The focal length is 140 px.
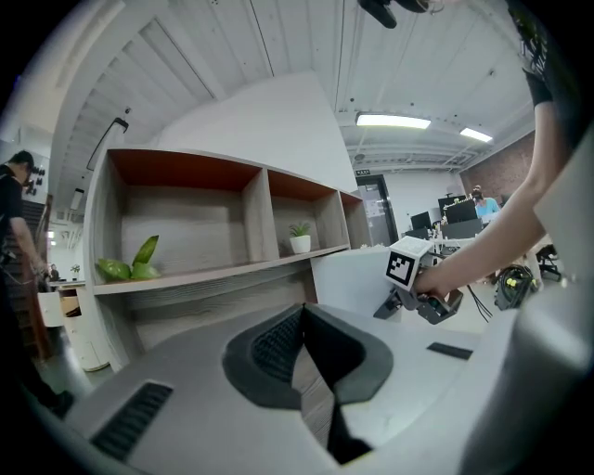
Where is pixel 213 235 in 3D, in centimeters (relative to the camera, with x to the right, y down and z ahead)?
(-21.6, -0.2, 31.4)

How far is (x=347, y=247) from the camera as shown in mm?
478

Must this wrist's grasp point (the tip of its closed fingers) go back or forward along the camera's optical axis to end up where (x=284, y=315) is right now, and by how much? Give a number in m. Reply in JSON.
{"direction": "back", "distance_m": 0.025}

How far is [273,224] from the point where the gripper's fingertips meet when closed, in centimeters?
20.1

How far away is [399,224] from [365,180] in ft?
4.95

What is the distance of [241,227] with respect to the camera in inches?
14.57

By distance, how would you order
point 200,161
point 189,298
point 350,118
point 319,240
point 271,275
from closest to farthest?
point 200,161
point 189,298
point 271,275
point 319,240
point 350,118

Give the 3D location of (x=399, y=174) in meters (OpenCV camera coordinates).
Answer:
(2.794, -1.730, 3.271)

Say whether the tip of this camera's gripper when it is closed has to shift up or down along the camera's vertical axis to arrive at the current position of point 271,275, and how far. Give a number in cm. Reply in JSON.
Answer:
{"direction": "down", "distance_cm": 6.0}

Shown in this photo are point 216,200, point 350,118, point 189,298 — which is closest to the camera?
point 189,298

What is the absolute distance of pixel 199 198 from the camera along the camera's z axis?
298mm

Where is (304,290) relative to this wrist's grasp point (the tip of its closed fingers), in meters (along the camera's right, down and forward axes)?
(0.009, 0.143, 0.372)

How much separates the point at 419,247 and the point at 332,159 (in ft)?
2.66

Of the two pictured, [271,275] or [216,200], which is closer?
[216,200]

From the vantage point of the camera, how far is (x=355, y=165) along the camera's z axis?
3068 millimetres

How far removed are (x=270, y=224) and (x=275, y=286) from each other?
0.707ft

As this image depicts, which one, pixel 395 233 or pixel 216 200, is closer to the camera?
pixel 216 200

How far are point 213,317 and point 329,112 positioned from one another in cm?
137.3

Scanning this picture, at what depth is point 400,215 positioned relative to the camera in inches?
127.31

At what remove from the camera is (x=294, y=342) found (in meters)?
0.09

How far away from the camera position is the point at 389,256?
0.783 ft

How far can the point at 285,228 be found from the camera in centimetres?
47.5

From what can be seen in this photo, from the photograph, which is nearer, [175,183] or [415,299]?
[415,299]

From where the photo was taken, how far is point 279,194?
456 mm

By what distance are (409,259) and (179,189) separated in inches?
19.74

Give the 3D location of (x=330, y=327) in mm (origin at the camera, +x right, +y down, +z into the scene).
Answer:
(18, 55, 75)

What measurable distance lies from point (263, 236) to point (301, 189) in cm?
22.9
